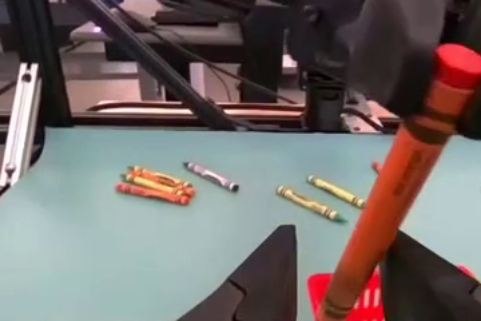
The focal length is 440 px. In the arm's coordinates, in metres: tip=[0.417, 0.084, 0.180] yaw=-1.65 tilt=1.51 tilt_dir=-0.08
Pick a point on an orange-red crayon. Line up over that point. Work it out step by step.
Orange-red crayon: at (392, 185)
Spot straight below the gripper: below the picture
Offset right in the picture ~ 0.006 m
Offset up in the picture ~ -0.019 m, after correcting for the viewing angle (in raw pixels, the point is above the landing spot)
Picture right, in the arm's axes = (cos(yaw), sin(yaw)) = (cos(-1.65), sin(-1.65)) = (-0.079, -0.997)
Picture up, in the arm's axes = (-sin(yaw), cos(yaw)) = (0.997, -0.079)
Move = offset right * picture right + offset up * picture up = 0.006 * (-0.079, -0.997) + (-0.019) * (0.997, -0.079) = (-0.019, -0.004) m
Goal = tip + move = (0.417, 0.084) + (-0.019, -0.004) = (0.398, 0.080) m
Length of the move = sqrt((-0.019)**2 + (-0.004)**2) = 0.019 m
Lined up before the move (within 0.02 m)? 0.019 < 0.02, so yes
